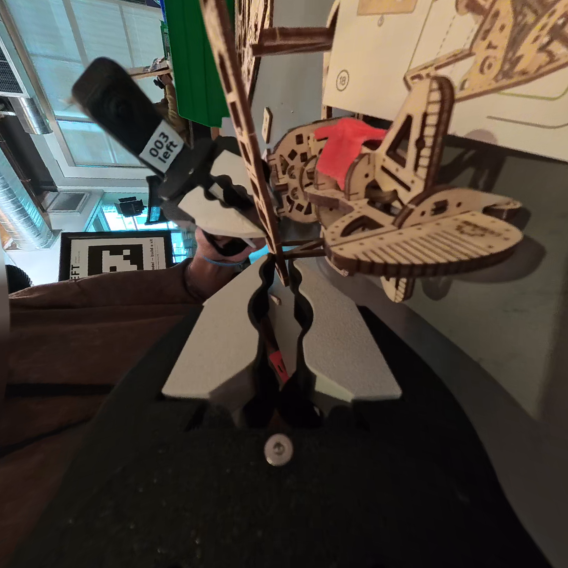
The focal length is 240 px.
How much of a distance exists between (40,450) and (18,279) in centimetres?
197.3

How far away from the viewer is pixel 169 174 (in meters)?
0.24

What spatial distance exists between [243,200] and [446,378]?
19.9 centimetres

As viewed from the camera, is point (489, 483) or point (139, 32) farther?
point (139, 32)

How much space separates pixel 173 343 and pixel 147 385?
0.01 m

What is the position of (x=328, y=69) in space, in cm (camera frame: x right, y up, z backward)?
(1.8, 8.8, -9.9)

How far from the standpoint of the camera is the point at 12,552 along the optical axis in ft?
0.66

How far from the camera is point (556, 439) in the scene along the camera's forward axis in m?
0.07

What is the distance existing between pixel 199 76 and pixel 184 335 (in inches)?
20.05

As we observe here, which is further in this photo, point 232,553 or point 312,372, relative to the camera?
point 312,372

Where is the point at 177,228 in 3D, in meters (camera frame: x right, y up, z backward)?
(-2.065, 1.061, -4.637)

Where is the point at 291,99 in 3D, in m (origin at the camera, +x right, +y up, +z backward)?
(0.006, 0.164, -0.215)

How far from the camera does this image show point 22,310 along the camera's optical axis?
1.115 feet

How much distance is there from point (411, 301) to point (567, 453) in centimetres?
6.3

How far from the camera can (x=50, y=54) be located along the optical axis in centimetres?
352.0

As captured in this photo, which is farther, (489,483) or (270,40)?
(270,40)

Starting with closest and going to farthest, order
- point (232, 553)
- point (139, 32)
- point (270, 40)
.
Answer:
1. point (232, 553)
2. point (270, 40)
3. point (139, 32)

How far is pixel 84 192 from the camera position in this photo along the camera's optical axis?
4.46 metres

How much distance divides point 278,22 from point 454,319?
0.30 m

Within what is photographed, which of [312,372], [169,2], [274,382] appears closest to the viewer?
[312,372]

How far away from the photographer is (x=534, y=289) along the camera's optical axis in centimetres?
7.0

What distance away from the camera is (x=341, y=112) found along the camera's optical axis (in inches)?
5.51

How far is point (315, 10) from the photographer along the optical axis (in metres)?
0.16
